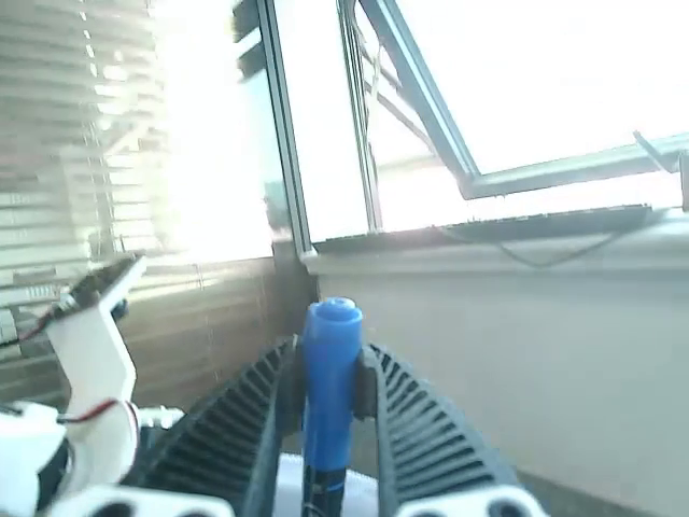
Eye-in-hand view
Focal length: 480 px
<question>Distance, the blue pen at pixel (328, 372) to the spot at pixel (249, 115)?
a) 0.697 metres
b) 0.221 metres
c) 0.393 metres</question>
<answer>a</answer>
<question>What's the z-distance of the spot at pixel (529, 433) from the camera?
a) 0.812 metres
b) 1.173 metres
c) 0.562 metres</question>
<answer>c</answer>
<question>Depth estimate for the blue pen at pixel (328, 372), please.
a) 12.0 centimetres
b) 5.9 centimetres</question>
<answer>a</answer>
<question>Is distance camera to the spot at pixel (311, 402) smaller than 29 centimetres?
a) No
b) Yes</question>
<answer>b</answer>
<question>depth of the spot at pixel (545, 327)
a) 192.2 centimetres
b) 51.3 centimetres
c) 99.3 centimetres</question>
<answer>b</answer>
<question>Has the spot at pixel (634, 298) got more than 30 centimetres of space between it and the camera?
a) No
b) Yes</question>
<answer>b</answer>
